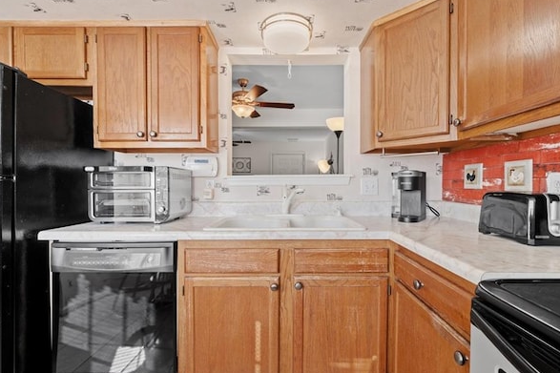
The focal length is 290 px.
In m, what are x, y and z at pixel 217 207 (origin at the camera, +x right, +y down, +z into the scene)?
(-0.43, 0.15, 2.04)

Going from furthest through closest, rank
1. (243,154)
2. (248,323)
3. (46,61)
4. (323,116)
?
1. (243,154)
2. (323,116)
3. (46,61)
4. (248,323)

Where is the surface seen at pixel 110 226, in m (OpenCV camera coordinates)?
(-0.89, 0.21, 1.56)

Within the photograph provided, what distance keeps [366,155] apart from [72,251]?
1792 mm

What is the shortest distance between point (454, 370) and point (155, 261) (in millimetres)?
1250

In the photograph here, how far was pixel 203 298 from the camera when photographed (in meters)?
1.41

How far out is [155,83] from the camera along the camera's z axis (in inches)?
68.4

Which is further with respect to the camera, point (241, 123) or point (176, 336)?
point (241, 123)

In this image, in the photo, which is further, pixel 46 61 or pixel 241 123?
pixel 241 123

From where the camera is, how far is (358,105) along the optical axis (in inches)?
80.9

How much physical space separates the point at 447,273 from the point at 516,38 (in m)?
0.84

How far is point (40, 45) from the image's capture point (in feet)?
5.74

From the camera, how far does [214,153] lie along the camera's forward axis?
2.04 meters

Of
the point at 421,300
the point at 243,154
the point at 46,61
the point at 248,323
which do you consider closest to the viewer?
the point at 421,300

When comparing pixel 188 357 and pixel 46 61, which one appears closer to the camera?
pixel 188 357

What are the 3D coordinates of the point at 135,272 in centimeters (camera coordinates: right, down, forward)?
(-67, 40, 139)

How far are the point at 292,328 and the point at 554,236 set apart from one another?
1.12 meters

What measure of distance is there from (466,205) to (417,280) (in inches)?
33.8

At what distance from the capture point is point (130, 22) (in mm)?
1726

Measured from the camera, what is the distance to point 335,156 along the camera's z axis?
617 cm

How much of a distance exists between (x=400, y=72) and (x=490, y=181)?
2.50 feet

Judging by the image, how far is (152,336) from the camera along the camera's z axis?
4.60ft

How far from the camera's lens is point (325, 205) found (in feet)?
6.65
